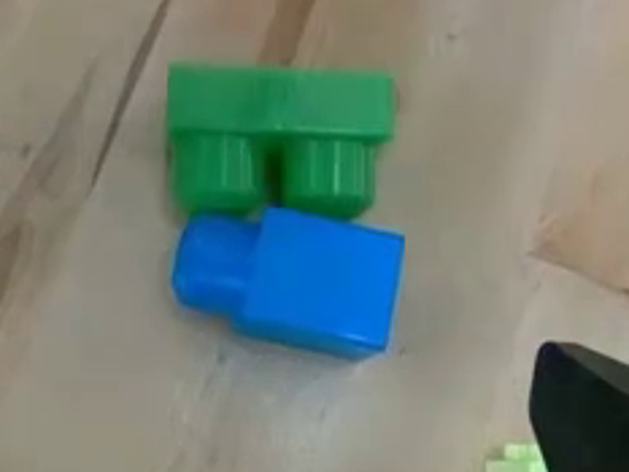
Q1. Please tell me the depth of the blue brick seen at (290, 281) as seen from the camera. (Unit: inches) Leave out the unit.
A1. 9.1

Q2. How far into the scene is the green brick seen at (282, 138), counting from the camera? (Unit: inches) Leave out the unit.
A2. 9.6

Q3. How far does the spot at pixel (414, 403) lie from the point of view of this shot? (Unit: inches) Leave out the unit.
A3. 10.2

